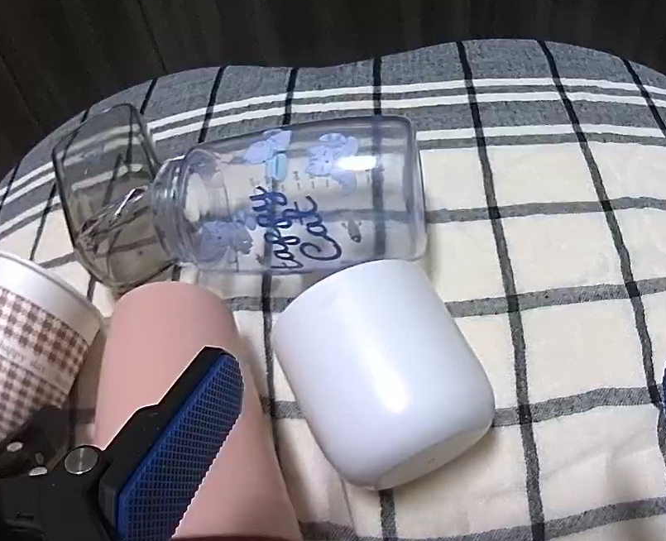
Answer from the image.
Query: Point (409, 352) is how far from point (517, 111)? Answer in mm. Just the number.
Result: 204
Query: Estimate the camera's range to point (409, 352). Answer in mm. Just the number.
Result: 161
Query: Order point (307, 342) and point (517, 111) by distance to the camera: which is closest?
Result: point (307, 342)
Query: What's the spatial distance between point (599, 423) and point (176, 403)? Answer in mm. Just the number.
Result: 171
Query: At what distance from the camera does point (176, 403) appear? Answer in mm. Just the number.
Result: 97
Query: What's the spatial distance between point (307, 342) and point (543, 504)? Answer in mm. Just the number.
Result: 113
